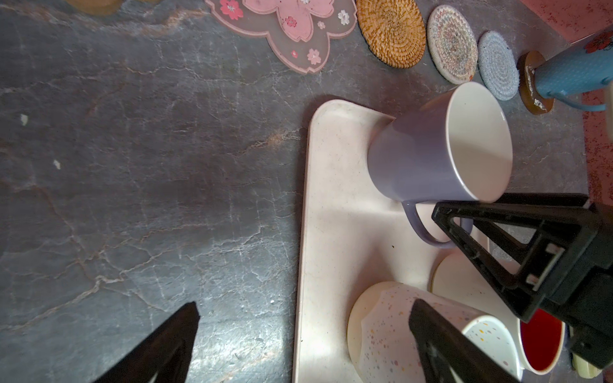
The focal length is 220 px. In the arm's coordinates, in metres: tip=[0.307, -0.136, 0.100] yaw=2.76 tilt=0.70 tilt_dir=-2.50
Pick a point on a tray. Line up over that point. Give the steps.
Tray: at (362, 248)
Spot straight below the gripper: (257, 268)
Gap right in the image: about 0.105 m
Gap up in the image: about 0.010 m
Image right, in the arm's axes = (cos(yaw), sin(yaw)) = (cos(2.76), sin(2.76)) = (-0.928, 0.372)
Image up, in the arm's axes = (-sin(yaw), cos(yaw)) = (-0.372, -0.928)
Move = gap right * image right + gap up * image up = 0.105 * (-0.928, 0.372) + 0.010 * (-0.372, -0.928) = (-0.101, 0.030) m
New position = tip + move = (0.307, -0.136) + (-0.101, 0.030) = (0.206, -0.106) m
Distance to move = sqrt((-0.101)^2 + 0.030^2) = 0.105 m
Lined up already (within 0.02 m)? 0.105 >= 0.02, so no
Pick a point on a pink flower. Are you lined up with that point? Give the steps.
Pink flower: at (235, 13)
Spot straight below the gripper: (257, 268)
Gap right in the image: about -0.024 m
Gap up in the image: about 0.202 m
Image right, in the arm's axes = (cos(yaw), sin(yaw)) = (cos(2.76), sin(2.76)) = (-0.928, 0.372)
Image up, in the arm's axes = (-sin(yaw), cos(yaw)) = (-0.372, -0.928)
Move = gap right * image right + gap up * image up = -0.024 * (-0.928, 0.372) + 0.202 * (-0.372, -0.928) = (-0.053, -0.196) m
New position = tip + move = (0.307, -0.136) + (-0.053, -0.196) = (0.254, -0.332) m
Distance to move = sqrt((-0.053)^2 + (-0.196)^2) = 0.203 m
Lined up (within 0.02 m)? 0.203 >= 0.02, so no
